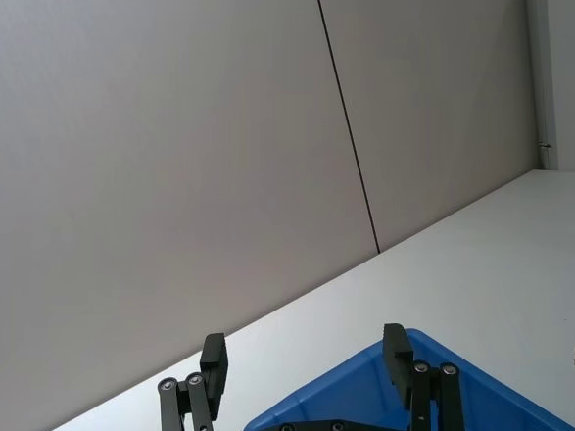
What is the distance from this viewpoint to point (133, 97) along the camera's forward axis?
463 millimetres

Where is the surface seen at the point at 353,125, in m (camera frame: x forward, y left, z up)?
(0.611, -0.104, 0.142)

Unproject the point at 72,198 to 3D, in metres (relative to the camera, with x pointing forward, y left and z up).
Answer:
(0.450, 0.253, 0.020)

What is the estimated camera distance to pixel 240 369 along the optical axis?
19.09 inches

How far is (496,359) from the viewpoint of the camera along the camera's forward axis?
38.9cm

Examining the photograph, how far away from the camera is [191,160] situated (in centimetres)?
50.6

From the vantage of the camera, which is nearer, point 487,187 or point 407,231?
point 407,231

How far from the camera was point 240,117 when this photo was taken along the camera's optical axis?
52.6cm

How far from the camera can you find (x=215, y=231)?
1.762ft

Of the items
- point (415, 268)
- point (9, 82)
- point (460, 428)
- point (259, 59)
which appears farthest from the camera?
point (415, 268)

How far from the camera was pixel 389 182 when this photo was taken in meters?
0.66

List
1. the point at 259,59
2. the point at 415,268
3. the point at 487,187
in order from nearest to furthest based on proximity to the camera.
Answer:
1. the point at 259,59
2. the point at 415,268
3. the point at 487,187

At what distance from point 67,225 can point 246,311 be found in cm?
27.1

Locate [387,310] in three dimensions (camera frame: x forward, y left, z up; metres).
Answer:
(0.516, -0.133, -0.126)

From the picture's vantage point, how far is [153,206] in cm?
49.4

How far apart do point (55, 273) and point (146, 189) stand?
14.5cm

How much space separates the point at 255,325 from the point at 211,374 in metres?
0.42

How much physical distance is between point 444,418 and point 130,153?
0.44 m

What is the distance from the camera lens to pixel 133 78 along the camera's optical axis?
46.0 cm

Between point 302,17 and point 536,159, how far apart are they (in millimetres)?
595

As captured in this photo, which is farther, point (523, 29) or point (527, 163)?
point (527, 163)

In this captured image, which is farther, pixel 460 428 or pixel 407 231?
pixel 407 231

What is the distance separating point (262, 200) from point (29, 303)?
31.4 cm
